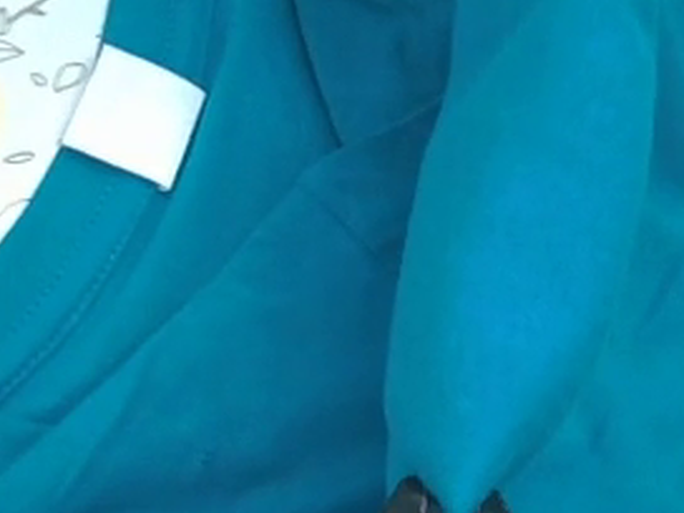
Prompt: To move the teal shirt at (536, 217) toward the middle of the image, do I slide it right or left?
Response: left

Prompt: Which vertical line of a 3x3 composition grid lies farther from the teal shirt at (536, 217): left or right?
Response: left

